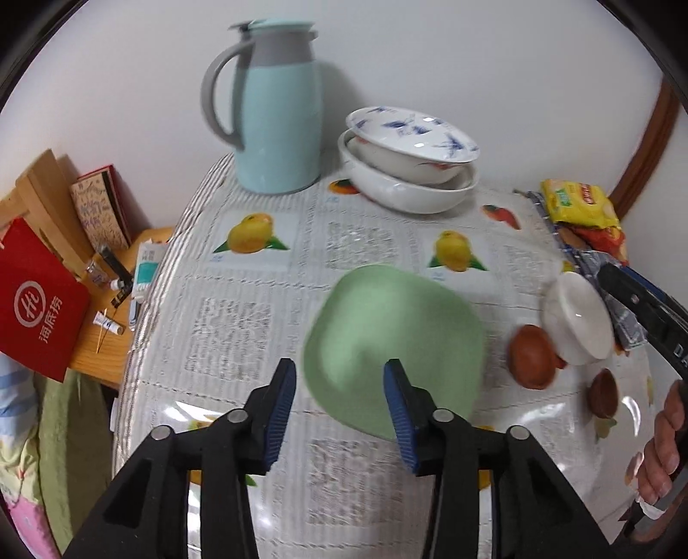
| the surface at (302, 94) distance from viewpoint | 9.1 inches |
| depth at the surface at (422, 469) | 2.5 inches |
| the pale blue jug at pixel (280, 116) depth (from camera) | 9.5 inches |
